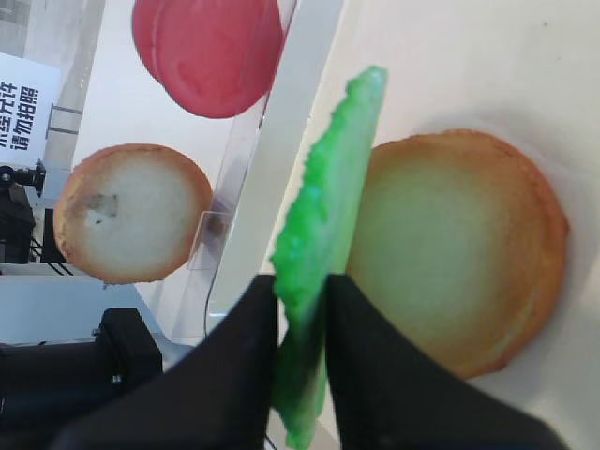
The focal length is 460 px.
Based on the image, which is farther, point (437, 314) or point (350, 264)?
point (350, 264)

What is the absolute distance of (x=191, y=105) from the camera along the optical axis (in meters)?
0.24

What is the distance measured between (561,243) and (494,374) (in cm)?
5.6

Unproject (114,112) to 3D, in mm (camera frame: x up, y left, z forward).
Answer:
(112, 215, 527)

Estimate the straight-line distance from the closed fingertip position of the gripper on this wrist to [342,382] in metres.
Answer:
0.03

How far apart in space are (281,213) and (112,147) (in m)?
0.11

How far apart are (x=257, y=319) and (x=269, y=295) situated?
0.01 meters

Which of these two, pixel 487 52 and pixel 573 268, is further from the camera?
pixel 487 52

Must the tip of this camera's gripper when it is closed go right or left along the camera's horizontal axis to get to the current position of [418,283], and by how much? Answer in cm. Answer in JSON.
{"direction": "right", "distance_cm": 4.4}

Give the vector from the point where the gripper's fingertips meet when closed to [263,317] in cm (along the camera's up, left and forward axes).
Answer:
(1.1, 0.8, -2.6)

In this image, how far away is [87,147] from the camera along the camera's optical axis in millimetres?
591

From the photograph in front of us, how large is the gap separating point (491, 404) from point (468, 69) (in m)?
0.16

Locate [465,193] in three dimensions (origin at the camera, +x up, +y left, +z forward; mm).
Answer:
(6, -58, 164)

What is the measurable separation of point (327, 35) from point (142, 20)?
9.5cm

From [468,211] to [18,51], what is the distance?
132.02 inches

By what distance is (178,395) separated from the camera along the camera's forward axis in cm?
6.4

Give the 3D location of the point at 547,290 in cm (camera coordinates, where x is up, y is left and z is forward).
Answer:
(-2.6, -7.8, 14.8)

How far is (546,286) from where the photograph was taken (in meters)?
0.15

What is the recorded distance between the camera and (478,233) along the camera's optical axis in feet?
0.53

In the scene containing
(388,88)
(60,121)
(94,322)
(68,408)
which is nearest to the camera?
(388,88)

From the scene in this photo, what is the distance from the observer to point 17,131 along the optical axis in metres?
2.33

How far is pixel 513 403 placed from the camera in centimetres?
16.4

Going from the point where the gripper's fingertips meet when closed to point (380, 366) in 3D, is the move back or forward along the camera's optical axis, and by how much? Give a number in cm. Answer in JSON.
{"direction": "back", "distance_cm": 4.4}

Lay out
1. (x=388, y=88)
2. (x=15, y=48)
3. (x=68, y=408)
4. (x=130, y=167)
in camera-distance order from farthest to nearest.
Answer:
1. (x=15, y=48)
2. (x=68, y=408)
3. (x=130, y=167)
4. (x=388, y=88)

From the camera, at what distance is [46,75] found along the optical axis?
7.702ft

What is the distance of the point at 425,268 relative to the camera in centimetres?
17.3
